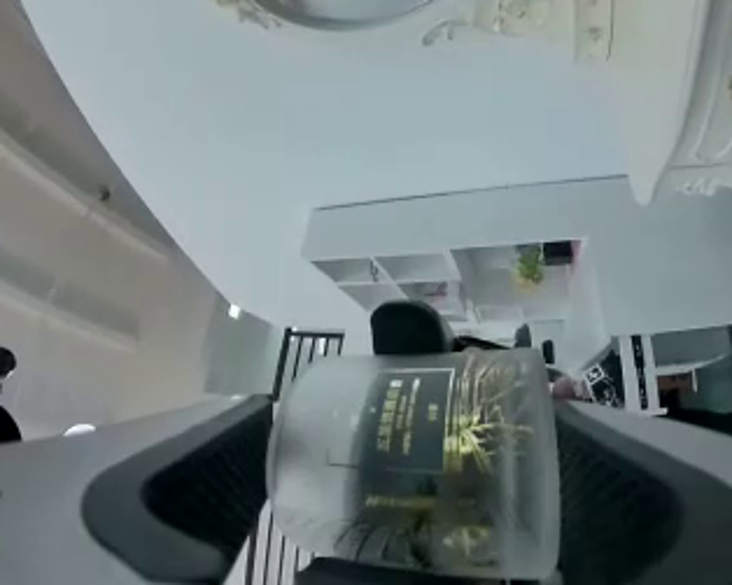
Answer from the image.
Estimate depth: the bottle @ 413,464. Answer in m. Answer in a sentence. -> The estimated depth of the bottle @ 413,464 from the camera is 0.094 metres.
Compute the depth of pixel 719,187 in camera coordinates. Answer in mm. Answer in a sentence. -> The z-distance from the camera to pixel 719,187 is 473 millimetres.
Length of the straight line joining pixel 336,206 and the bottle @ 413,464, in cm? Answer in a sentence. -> Measured in 3D, the distance from pixel 336,206 to the bottle @ 413,464 is 156.1 centimetres.
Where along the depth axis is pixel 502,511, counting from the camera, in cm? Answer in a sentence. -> From the lens, pixel 502,511 is about 8.4 centimetres away.
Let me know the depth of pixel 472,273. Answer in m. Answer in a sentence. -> Looking through the camera, pixel 472,273 is about 1.693 metres away.
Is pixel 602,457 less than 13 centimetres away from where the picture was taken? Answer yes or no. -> Yes.
